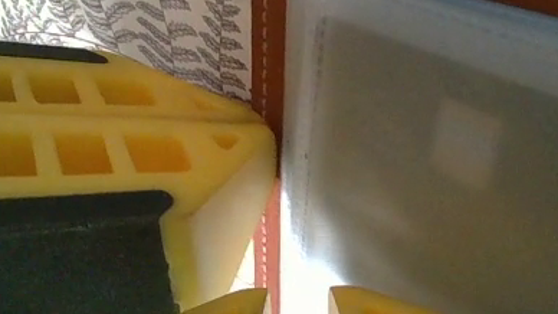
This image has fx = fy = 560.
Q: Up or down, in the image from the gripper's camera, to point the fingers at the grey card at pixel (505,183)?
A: Head up to aim at the grey card at pixel (505,183).
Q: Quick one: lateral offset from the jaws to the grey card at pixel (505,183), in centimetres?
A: 2.7 cm to the right.
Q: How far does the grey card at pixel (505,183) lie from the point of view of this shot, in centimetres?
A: I'd say 7.4 cm.
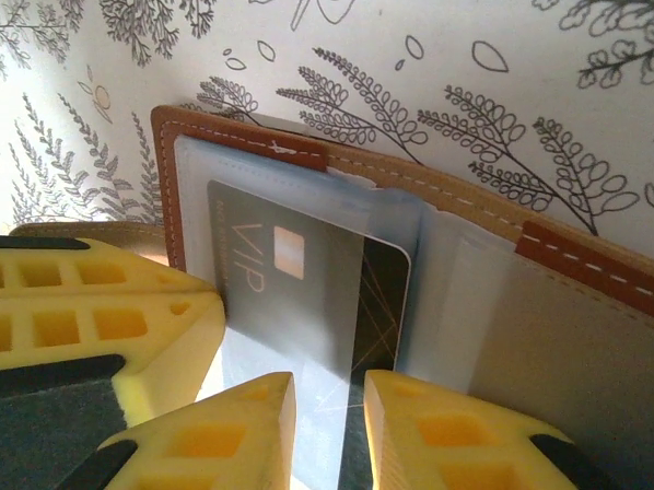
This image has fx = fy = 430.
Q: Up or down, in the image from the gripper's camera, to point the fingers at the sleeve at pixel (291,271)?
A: Head up to aim at the sleeve at pixel (291,271).
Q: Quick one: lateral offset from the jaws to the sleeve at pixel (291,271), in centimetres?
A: 0.9 cm to the left.
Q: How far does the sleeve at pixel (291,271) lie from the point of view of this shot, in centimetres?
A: I'd say 9.6 cm.
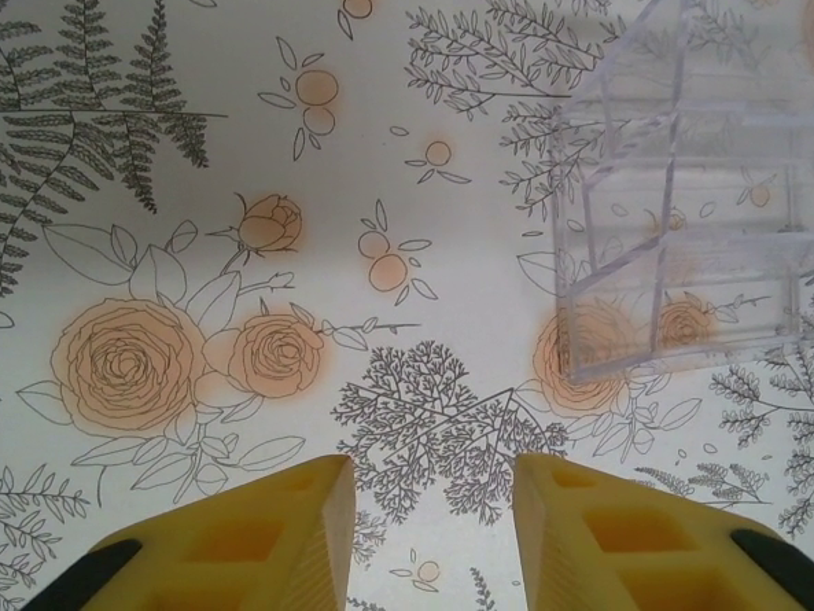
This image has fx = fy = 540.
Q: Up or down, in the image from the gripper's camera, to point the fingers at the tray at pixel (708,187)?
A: Head up to aim at the tray at pixel (708,187).
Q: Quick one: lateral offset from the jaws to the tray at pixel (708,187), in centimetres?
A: 10.7 cm to the right.
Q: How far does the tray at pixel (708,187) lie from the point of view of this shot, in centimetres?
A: I'd say 20.4 cm.
